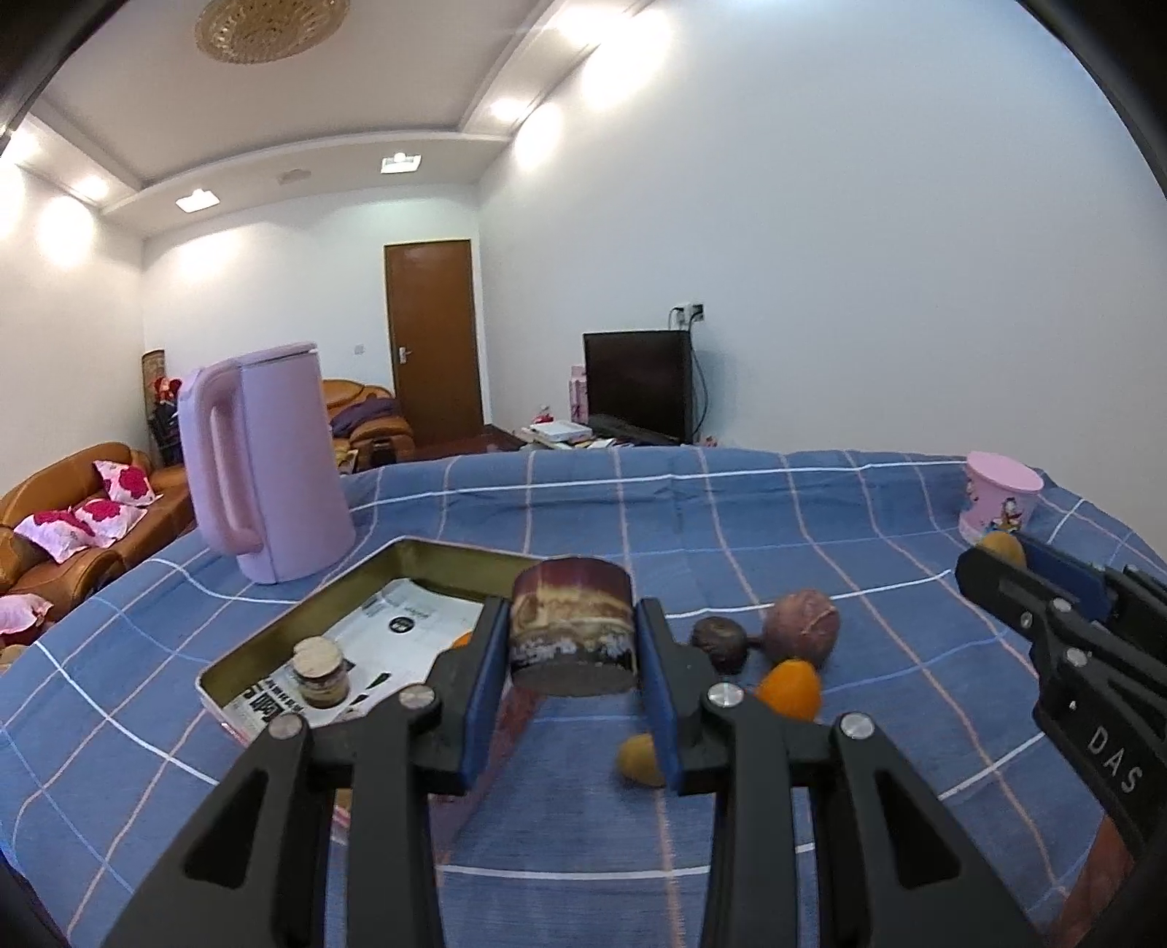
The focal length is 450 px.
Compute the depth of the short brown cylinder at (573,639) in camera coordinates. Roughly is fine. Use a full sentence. The estimated depth of the short brown cylinder at (573,639) from the camera is 10 cm.
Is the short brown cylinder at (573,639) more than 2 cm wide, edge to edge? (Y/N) Y
